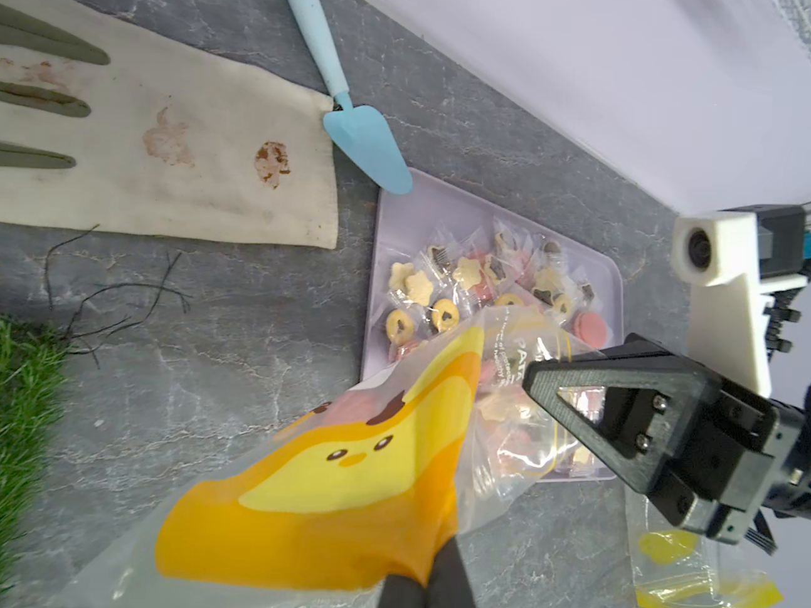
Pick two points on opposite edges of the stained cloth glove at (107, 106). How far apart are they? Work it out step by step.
Real size ≈ 13.3 cm
Opposite edges: (92, 226), (118, 20)
Size in the image = √((118 - 92)² + (226 - 20)²) = 208 px
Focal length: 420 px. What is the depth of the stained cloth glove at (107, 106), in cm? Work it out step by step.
Distance from the camera = focal length · real size / size in the image = 420 · 13.3 / 208 = 26.9 cm
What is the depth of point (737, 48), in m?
0.459
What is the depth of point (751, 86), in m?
0.503
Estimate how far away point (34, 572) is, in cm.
23.8
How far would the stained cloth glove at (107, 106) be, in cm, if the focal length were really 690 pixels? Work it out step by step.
Distance from the camera = focal length · real size / size in the image = 690 · 13.3 / 208 = 44.1 cm
